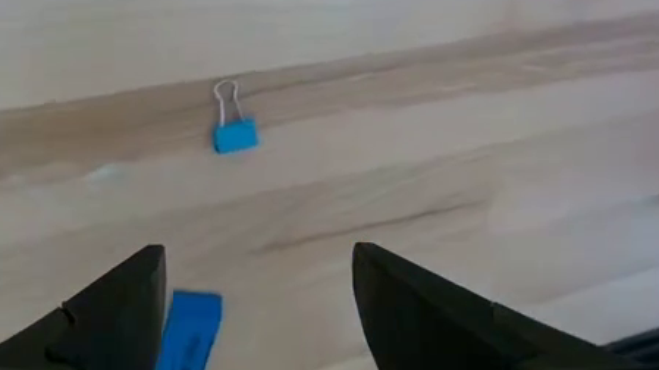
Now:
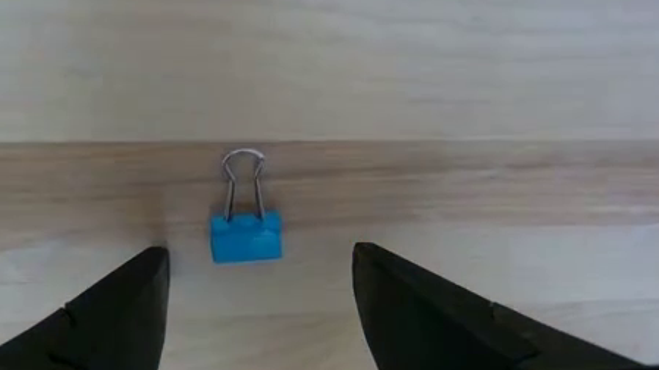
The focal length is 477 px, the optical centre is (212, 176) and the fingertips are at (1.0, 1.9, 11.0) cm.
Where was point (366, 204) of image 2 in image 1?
[304, 104]
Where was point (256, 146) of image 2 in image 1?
[232, 78]
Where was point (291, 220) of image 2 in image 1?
[262, 122]
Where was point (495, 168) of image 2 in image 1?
[369, 72]
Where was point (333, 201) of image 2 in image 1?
[284, 106]
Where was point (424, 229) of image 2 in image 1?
[341, 115]
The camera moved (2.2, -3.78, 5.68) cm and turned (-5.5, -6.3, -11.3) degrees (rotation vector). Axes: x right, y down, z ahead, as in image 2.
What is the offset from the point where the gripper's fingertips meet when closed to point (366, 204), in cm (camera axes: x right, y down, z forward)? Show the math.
Same point in image 1: (304, 104)
Lens distortion: small
With the camera's turn undone = (304, 104) rotated by (5.5, 6.3, 11.3) degrees = (379, 80)
Parallax in y = 80 - 204 = -124 px
Pixels from centre = 80 - 176 = -96 px
Depth = (focal length · move down - pixels from centre · move ahead) / parallax = (477 · (-3.78) - (-96) · 5.68) / (-124) = (-1803.06 - (-545.28)) / (-124) = -1257.78 / (-124) = 10.1 cm
Right of the camera = (x - centre x) · depth / focal length = (366 - 212) · 10.1 / 477 = 3.3 cm
Down from the camera = (y - centre y) · depth / focal length = (204 - 176) · 10.1 / 477 = 0.6 cm
From the fingertips = (right, down, depth) - fingertips = (3.3, 0.6, 10.1) - (1.0, 1.9, 11.0) = (2.3, -1.3, -0.9) cm
Is that point where the fingertips would close? maybe
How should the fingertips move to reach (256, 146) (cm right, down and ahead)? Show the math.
Same point in image 1: (232, 78)
Lens distortion: small
With the camera's turn undone = (232, 78) rotated by (5.5, 6.3, 11.3) degrees = (310, 39)
Parallax in y = 39 - 146 = -107 px
Pixels from centre = 39 - 176 = -137 px
Depth = (focal length · move down - pixels from centre · move ahead) / parallax = (477 · (-3.78) - (-137) · 5.68) / (-107) = (-1803.06 - (-778.16)) / (-107) = -1024.9 / (-107) = 9.6 cm
Right of the camera = (x - centre x) · depth / focal length = (256 - 212) · 9.6 / 477 = 0.9 cm
Down from the camera = (y - centre y) · depth / focal length = (146 - 176) · 9.6 / 477 = -0.6 cm
From the fingertips = (right, down, depth) - fingertips = (0.9, -0.6, 9.6) - (1.0, 1.9, 11.0) = (-0.1, -2.5, -1.4) cm
Is that point where the fingertips would close? no
